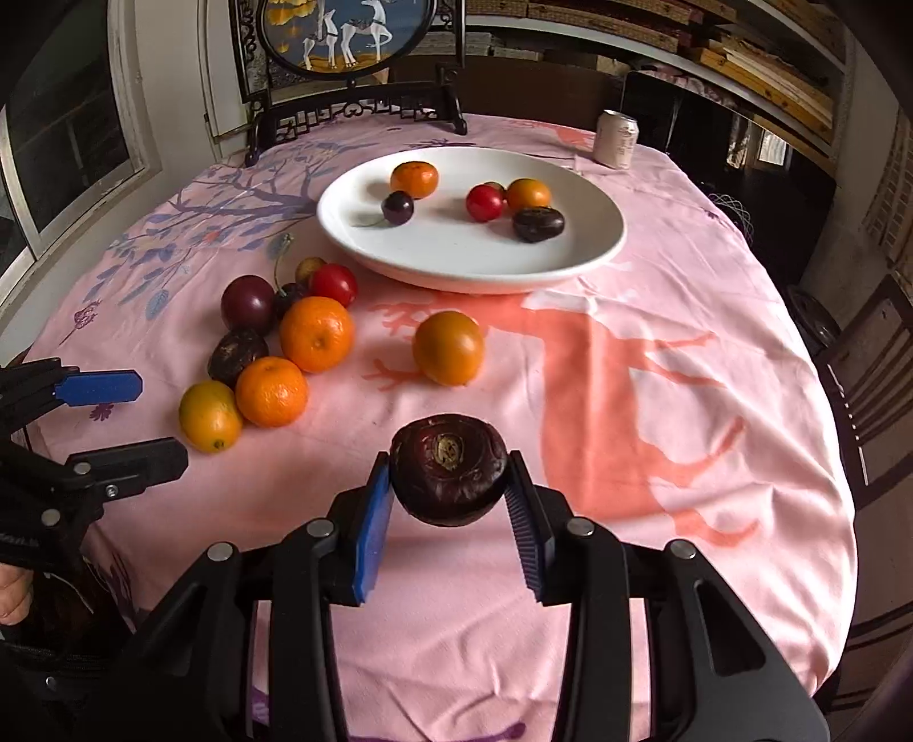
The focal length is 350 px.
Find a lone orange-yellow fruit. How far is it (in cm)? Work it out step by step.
Location: (448, 348)
Endpoints: (448, 310), (448, 386)
Span in pixels = 386 − 310 = 76 px
True span ≈ 3.7 cm
Depth = focal length × true span / span in pixels = 350 × 3.7 / 76 = 17.0 cm
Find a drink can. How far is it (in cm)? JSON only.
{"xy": [617, 138], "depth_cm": 39.1}
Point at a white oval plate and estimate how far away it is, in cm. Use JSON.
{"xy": [445, 245], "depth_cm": 25.5}
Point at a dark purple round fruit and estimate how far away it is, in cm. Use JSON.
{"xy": [448, 467], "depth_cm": 10.9}
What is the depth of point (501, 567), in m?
0.121
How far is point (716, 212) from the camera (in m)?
0.346
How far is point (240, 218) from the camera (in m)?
0.314
